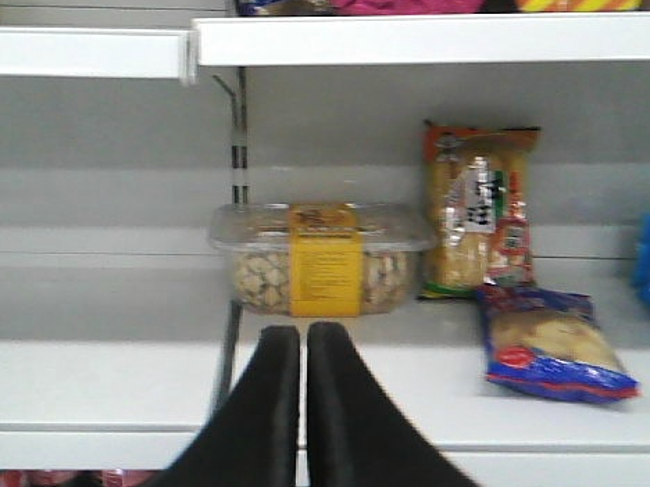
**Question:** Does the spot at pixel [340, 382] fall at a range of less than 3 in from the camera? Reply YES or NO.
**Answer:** NO

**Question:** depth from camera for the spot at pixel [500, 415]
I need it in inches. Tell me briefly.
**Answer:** The spot at pixel [500, 415] is at a depth of 22.8 in.

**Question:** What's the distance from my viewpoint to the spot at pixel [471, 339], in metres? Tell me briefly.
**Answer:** The depth of the spot at pixel [471, 339] is 0.704 m.

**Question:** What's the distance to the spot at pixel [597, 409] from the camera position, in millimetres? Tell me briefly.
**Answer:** From the lens, the spot at pixel [597, 409] is about 586 mm away.

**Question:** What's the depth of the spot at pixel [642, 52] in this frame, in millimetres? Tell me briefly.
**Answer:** The range from the camera to the spot at pixel [642, 52] is 448 mm.

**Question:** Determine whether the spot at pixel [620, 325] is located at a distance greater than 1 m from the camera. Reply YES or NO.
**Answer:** NO

